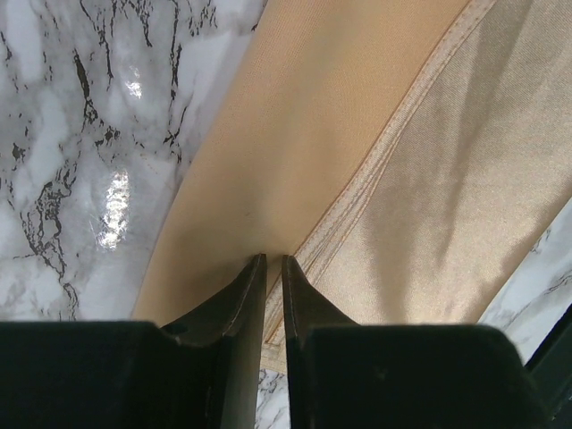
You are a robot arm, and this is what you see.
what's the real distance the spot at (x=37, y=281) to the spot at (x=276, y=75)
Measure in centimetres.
11.7 cm.
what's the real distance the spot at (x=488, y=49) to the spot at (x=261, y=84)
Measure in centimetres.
9.2 cm.
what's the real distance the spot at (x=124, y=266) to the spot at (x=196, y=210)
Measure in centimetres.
3.7 cm.
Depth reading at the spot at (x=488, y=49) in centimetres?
13.6 cm.
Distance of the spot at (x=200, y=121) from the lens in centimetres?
12.3 cm.
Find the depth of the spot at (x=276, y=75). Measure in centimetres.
11.9 cm.
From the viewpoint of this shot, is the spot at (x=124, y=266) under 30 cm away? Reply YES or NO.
YES.
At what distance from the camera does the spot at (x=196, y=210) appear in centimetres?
13.4 cm.
